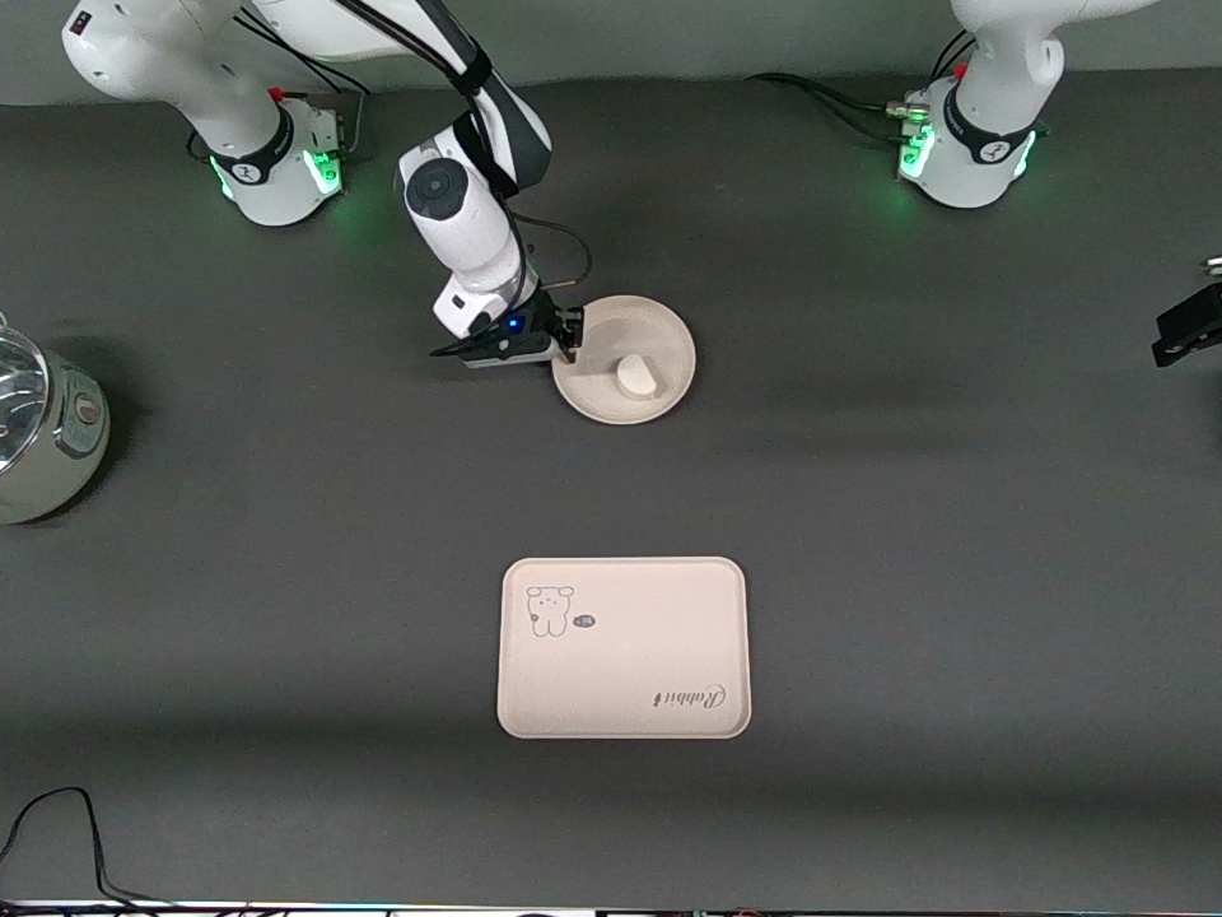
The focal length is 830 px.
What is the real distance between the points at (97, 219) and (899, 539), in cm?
127.6
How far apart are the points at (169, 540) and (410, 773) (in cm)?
45.0
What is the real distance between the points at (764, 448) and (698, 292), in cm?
25.6
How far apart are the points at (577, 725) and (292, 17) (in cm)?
79.2
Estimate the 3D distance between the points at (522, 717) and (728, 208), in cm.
78.0
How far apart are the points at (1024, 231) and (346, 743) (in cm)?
116.0
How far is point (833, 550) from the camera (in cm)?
105.6
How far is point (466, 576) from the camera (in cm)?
106.7
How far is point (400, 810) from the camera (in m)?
0.97
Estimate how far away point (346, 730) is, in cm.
100.4
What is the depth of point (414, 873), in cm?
95.0
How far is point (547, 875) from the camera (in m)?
0.94
